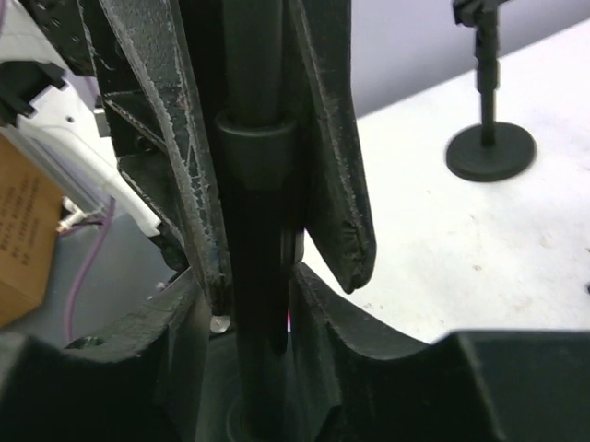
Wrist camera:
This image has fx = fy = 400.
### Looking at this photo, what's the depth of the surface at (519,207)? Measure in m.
About 0.514 meters.

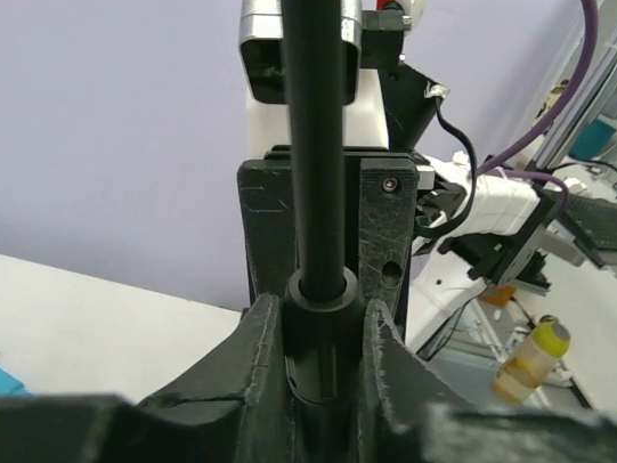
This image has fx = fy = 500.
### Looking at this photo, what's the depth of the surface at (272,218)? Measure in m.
About 0.189 meters.

